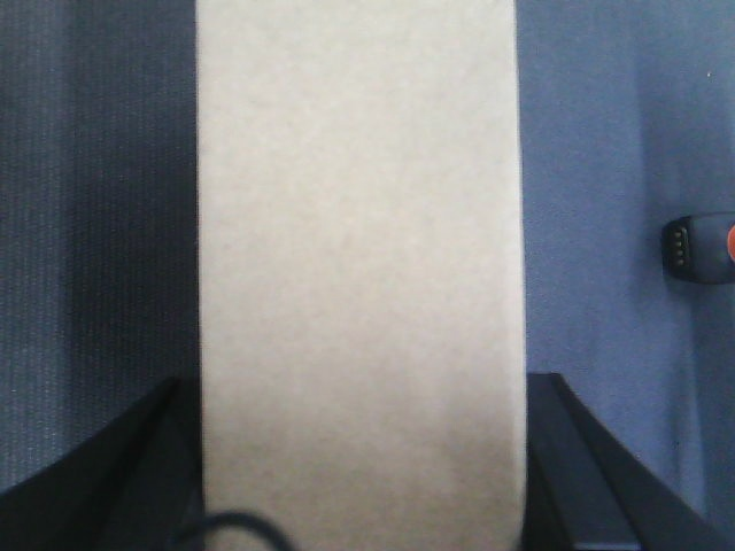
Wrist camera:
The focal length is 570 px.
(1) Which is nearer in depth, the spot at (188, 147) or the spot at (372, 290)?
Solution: the spot at (372, 290)
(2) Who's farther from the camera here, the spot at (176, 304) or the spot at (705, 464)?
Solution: the spot at (705, 464)
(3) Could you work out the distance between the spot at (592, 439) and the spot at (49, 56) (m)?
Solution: 0.234 meters
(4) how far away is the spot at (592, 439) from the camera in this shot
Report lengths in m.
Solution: 0.080 meters
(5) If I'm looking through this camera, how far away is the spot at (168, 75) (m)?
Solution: 0.245 meters
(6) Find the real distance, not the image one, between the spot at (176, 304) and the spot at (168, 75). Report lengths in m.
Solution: 0.099 meters
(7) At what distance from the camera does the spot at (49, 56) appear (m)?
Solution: 0.223 meters
